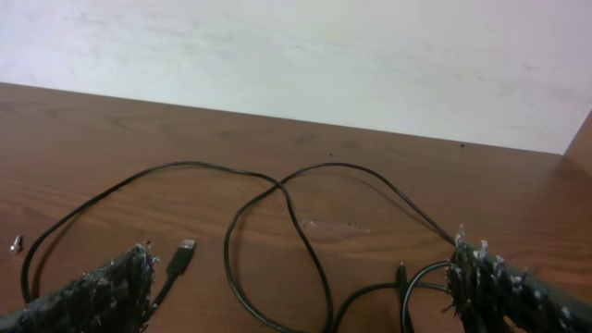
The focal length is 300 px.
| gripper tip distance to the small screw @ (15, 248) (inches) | 13 |
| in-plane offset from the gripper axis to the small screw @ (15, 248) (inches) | 10 to the left / 5 down |
